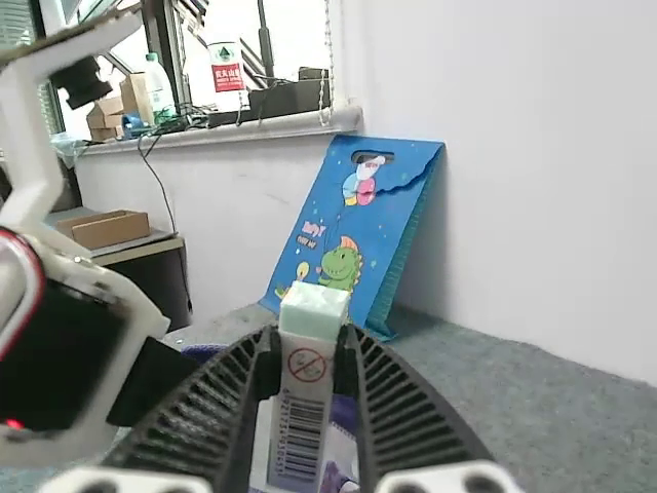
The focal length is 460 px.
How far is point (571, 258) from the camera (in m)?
0.44
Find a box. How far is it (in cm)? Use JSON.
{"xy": [133, 87], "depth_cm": 132.6}
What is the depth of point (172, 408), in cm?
8.8
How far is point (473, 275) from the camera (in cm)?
53.2
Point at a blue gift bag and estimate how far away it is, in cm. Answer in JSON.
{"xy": [352, 235], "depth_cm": 56.2}
